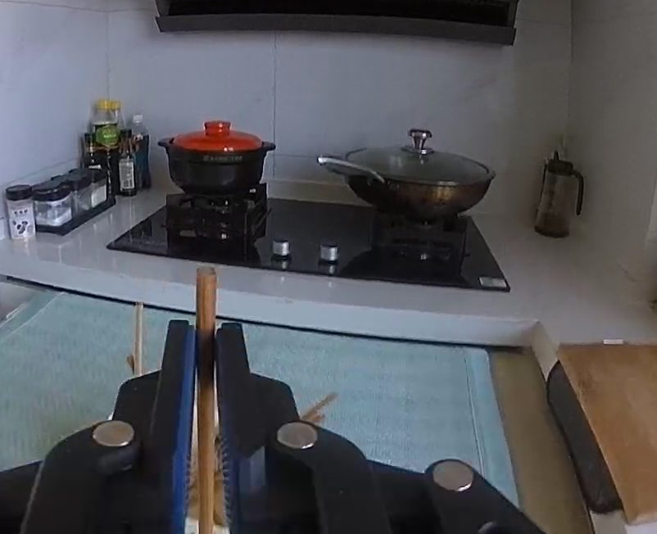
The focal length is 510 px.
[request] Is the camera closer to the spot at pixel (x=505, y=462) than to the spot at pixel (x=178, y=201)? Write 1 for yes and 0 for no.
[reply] 1
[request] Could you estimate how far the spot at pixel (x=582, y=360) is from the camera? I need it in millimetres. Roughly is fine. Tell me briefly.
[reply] Roughly 614 mm from the viewpoint.
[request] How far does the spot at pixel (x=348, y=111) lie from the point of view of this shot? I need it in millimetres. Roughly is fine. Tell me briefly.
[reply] 1227 mm, roughly.
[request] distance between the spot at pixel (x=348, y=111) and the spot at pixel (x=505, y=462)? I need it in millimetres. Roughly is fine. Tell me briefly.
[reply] Roughly 929 mm.
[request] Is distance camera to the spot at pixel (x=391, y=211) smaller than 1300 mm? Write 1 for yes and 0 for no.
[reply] 1
